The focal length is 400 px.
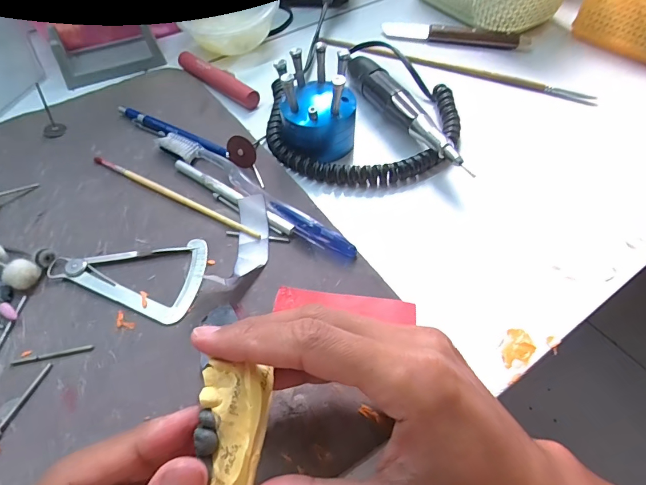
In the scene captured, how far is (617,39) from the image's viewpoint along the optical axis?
0.40 m

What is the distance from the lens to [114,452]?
0.14 metres

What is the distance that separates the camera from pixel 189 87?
389 mm

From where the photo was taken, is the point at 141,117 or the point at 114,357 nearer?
the point at 114,357

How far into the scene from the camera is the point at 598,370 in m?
1.09

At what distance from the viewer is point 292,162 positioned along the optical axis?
311 mm

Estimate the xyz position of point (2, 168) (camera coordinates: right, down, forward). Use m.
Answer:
(-0.260, -0.060, 0.328)

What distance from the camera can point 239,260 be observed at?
0.838 feet

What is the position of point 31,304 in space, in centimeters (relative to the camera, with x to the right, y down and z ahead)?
(-18.0, 3.8, 25.0)

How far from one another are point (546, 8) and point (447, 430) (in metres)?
0.46

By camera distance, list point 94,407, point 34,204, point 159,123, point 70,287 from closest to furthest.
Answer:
point 94,407 < point 70,287 < point 34,204 < point 159,123

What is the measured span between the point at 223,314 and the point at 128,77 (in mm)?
300

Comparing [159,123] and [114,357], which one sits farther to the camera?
[159,123]

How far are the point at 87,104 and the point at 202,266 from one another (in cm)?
23.0

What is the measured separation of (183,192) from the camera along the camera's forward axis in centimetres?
30.5

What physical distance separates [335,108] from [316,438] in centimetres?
21.7

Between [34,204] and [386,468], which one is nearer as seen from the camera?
[386,468]

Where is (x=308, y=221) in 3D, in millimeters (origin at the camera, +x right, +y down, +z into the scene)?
(-9, -14, 272)

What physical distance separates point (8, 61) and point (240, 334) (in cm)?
43.7

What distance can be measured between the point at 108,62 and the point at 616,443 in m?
1.51

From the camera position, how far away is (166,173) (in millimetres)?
316

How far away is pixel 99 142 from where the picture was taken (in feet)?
1.13

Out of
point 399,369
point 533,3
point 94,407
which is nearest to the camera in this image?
point 399,369
